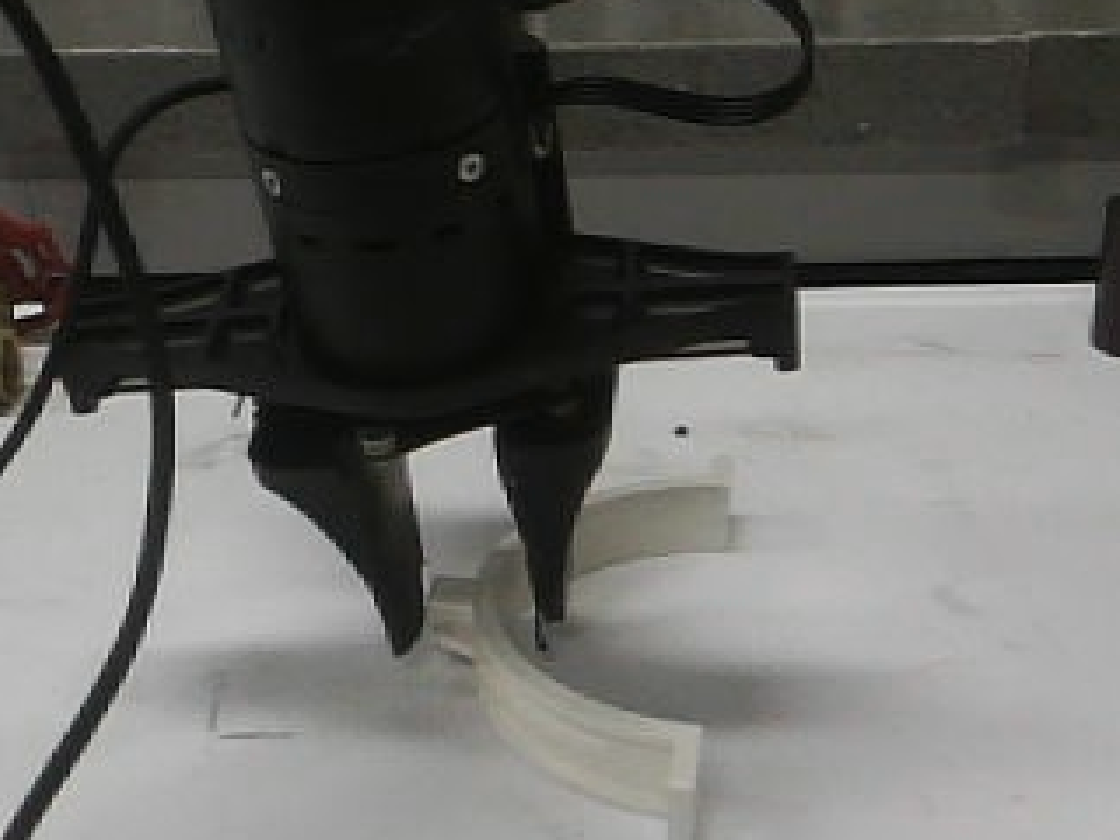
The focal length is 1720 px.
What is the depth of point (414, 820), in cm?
37.5
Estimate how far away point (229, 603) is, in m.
0.460
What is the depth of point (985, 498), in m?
0.506
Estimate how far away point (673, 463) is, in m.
0.533
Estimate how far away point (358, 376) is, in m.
0.353
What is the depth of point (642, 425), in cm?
56.1
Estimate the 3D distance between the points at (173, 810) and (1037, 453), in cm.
28.8
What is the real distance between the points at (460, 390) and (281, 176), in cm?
5.7
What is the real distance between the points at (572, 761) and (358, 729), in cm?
5.6
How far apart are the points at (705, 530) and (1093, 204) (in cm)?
27.1
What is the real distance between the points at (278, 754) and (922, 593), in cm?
17.5
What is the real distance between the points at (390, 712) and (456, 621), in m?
0.027
